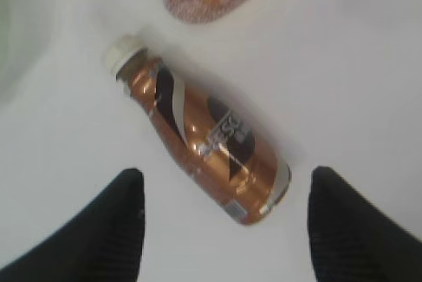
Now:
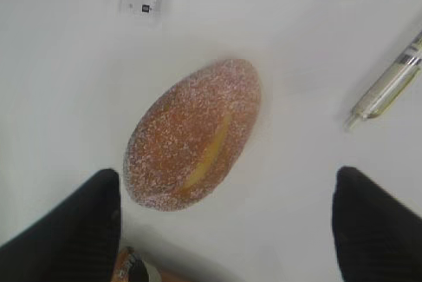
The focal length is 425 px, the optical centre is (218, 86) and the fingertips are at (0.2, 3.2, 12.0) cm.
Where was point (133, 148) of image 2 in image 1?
out of view
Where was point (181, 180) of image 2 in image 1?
out of view
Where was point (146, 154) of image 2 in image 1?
out of view
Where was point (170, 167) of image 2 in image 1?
out of view
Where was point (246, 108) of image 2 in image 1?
out of view
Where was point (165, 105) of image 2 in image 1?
out of view
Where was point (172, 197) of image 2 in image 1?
[203, 4]
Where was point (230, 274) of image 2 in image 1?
[243, 96]
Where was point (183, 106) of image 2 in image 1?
out of view
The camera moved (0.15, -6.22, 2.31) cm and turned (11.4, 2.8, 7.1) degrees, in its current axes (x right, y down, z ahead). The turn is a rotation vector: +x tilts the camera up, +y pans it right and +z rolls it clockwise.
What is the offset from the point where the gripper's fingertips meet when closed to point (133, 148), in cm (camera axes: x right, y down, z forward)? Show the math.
Match in image 1: out of view, so can't triangulate
Estimated depth ≈ 25.2 cm
Right of the camera = (x - centre x) * depth / focal length = (133 - 218) * 25.2 / 425 = -5.0 cm
Down from the camera = (y - centre y) * depth / focal length = (148 - 86) * 25.2 / 425 = 3.7 cm
From the fingertips = (right, down, depth) - fingertips = (-5.0, 3.7, 25.2) - (0.2, 3.2, 12.0) = (-5.2, 0.5, 13.2) cm
Between the fingers? no
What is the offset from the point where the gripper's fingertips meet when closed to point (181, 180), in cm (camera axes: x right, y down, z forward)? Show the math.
Match in image 1: out of view, so can't triangulate
Estimated depth ≈ 24.8 cm
Right of the camera = (x - centre x) * depth / focal length = (181 - 218) * 24.8 / 425 = -2.2 cm
Down from the camera = (y - centre y) * depth / focal length = (180 - 86) * 24.8 / 425 = 5.5 cm
From the fingertips = (right, down, depth) - fingertips = (-2.2, 5.5, 24.8) - (0.2, 3.2, 12.0) = (-2.4, 2.3, 12.8) cm
Between the fingers? no
